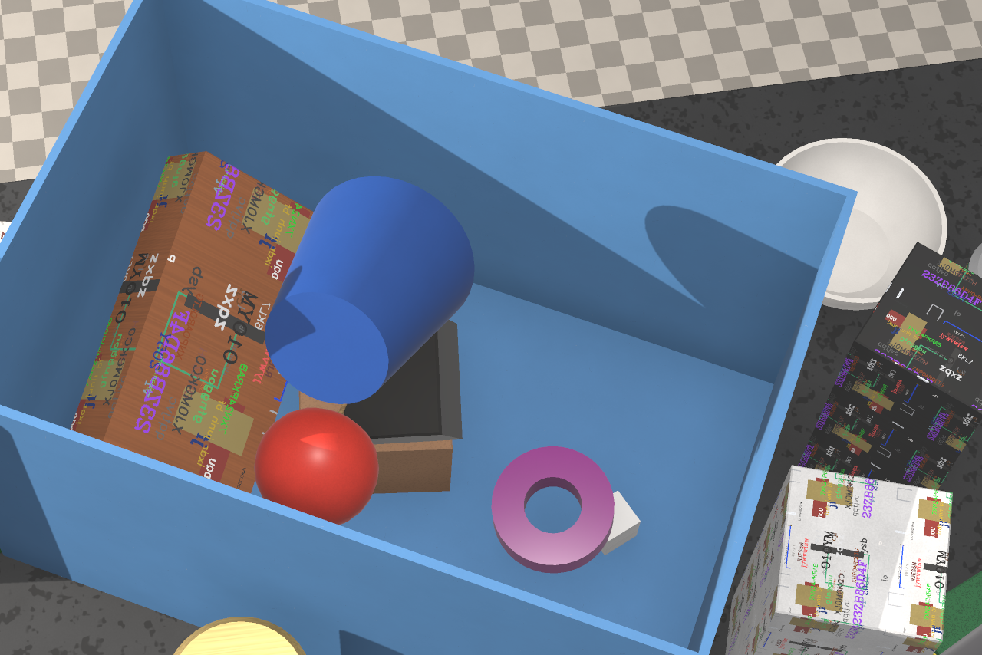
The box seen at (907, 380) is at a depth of one hundred centimetres.
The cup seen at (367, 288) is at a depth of ninety-four centimetres.
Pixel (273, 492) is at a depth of one hundred centimetres.
